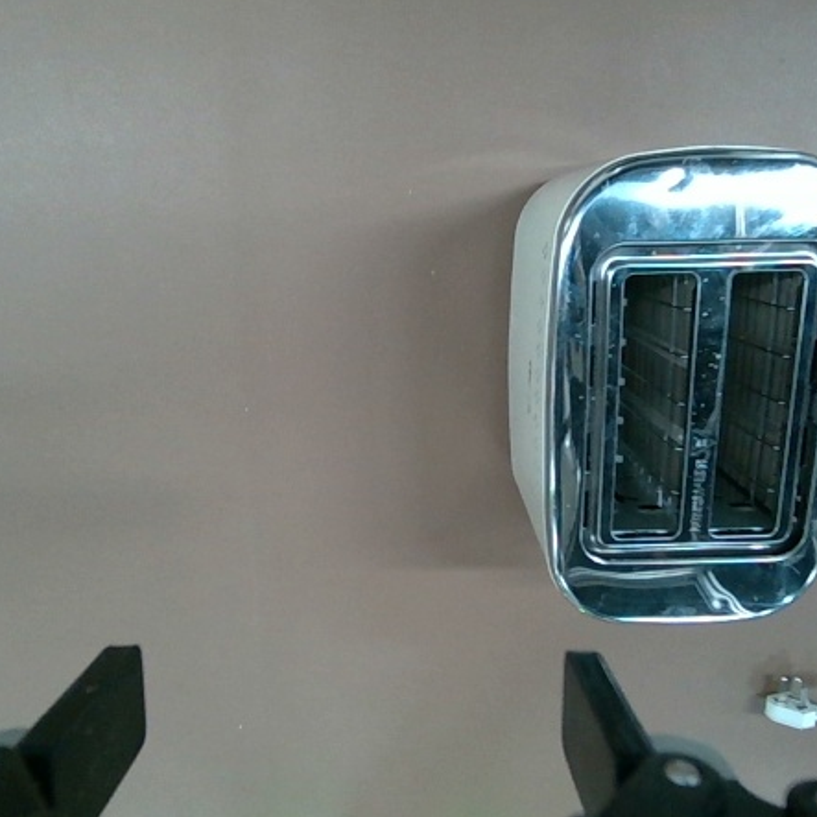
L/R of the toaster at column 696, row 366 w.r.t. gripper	right
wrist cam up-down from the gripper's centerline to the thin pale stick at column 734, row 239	thin pale stick not found
